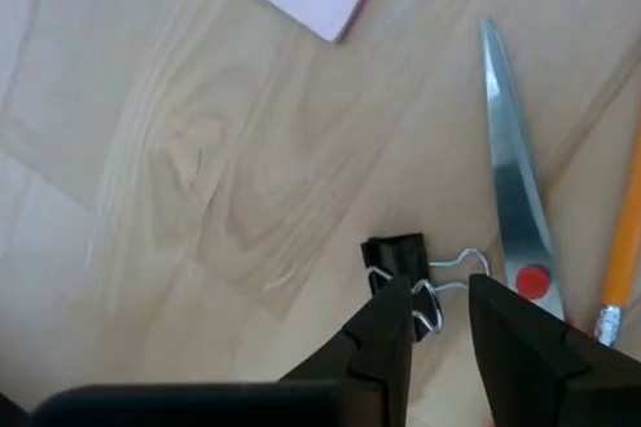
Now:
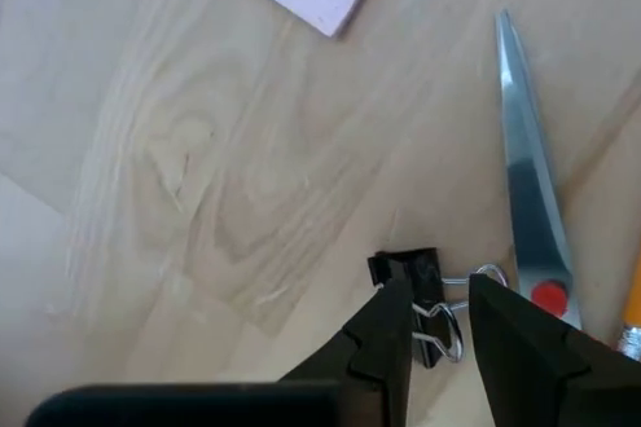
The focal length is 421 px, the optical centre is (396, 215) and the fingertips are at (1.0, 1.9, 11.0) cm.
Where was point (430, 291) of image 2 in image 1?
[416, 272]
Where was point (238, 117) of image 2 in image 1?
[247, 116]
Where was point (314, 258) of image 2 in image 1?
[317, 245]
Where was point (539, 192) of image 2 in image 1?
[523, 189]
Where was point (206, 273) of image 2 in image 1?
[218, 261]
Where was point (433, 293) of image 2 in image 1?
[418, 273]
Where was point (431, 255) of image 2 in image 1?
[418, 240]
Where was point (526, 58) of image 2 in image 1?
[509, 61]
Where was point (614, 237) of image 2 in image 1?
[591, 225]
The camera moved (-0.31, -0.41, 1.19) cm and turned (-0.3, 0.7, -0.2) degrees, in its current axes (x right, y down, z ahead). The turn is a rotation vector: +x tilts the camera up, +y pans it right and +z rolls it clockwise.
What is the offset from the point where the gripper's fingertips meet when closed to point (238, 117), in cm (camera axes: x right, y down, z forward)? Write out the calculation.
In image 1: (247, 116)
Lens distortion: small
Without the rotation = (247, 116) rotated by (0.3, -0.7, 0.2) degrees = (241, 113)
Shift in y = 113 - 117 = -4 px, too small to triangulate
Depth by eye: about 13.6 cm
Right of the camera = (x - centre x) * depth / focal length = (238 - 396) * 13.6 / 421 = -5.1 cm
Down from the camera = (y - centre y) * depth / focal length = (117 - 215) * 13.6 / 421 = -3.2 cm
From the fingertips = (right, down, depth) - fingertips = (-5.1, -3.2, 13.6) - (1.0, 1.9, 11.0) = (-6.1, -5.1, 2.6) cm
Between the fingers? no
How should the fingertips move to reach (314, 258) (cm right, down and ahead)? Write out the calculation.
In image 1: (317, 245)
Lens distortion: small
Without the rotation = (317, 245) rotated by (0.3, -0.7, 0.2) degrees = (312, 243)
Shift in y = 243 - 258 = -15 px
Pixels from centre = 243 - 215 = 28 px
Depth = (focal length * move down - pixels from centre * move ahead) / shift = (421 * (-0.41) - 28 * 1.19) / (-15) = (-172.61 - 33.32) / (-15) = -205.93 / (-15) = 13.7 cm
Right of the camera = (x - centre x) * depth / focal length = (314 - 396) * 13.7 / 421 = -2.7 cm
Down from the camera = (y - centre y) * depth / focal length = (258 - 215) * 13.7 / 421 = 1.4 cm
From the fingertips = (right, down, depth) - fingertips = (-2.7, 1.4, 13.7) - (1.0, 1.9, 11.0) = (-3.7, -0.5, 2.7) cm
Between the fingers? no
